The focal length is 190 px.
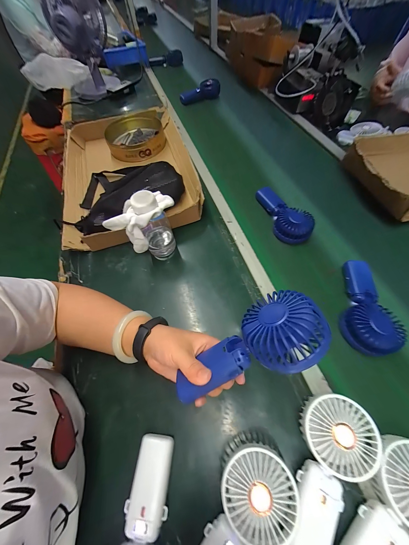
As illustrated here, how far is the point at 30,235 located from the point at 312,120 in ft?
6.183

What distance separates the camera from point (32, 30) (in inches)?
32.13

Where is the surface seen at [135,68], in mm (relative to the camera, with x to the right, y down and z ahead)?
(-314, -923, 865)

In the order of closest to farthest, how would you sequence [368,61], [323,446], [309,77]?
[323,446] → [309,77] → [368,61]

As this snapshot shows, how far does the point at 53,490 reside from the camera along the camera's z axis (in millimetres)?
181

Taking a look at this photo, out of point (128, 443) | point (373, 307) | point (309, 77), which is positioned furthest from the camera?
point (309, 77)

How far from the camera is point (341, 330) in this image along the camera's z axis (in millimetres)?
355

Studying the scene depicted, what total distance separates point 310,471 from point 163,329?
10.38 inches

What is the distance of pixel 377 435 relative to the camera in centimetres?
24.2

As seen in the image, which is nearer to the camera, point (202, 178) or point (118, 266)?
point (118, 266)

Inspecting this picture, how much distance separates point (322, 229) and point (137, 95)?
0.954m

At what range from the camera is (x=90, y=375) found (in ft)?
1.096

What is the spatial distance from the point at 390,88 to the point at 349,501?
1.120 m

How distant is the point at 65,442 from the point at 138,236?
291mm

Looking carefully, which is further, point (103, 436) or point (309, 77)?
point (309, 77)

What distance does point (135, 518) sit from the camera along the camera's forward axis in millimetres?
230

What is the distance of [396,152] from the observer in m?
0.612

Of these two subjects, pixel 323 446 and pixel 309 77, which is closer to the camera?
pixel 323 446

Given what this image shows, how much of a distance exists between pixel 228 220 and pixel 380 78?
31.51 inches

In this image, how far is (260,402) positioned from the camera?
0.308m

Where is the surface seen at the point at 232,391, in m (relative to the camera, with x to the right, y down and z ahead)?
(0.047, 0.196, 0.316)

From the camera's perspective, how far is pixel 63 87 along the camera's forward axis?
2.599ft

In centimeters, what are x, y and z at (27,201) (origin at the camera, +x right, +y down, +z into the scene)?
(-130.9, -52.4, 141.8)
